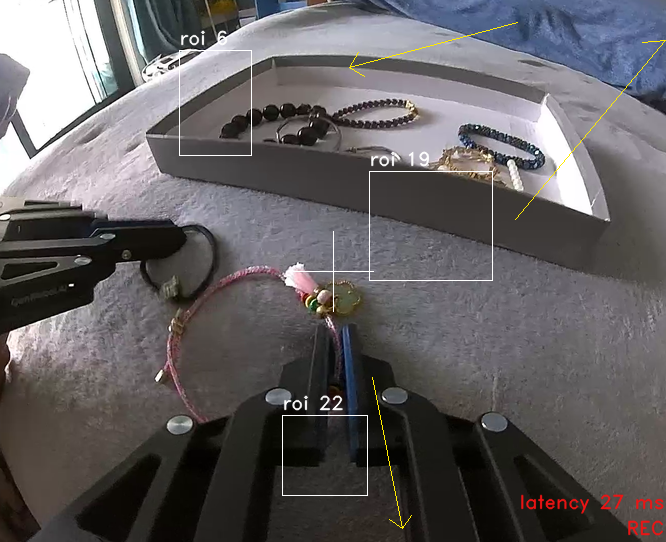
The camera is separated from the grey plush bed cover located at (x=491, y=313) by 12.4 centimetres.
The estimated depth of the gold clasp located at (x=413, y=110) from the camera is 23.3 centimetres.
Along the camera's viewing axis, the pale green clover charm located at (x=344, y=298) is 13.1 centimetres out.
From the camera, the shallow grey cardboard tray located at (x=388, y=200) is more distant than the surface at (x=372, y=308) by 2.1 centimetres.
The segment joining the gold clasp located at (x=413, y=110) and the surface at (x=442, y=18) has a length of 77.2 centimetres.
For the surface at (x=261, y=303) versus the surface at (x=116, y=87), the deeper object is the surface at (x=116, y=87).
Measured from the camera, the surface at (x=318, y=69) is 28.1 centimetres away.
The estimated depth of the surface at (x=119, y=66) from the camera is 134.8 centimetres.
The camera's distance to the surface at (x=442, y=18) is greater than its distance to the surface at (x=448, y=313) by 53.1 centimetres.
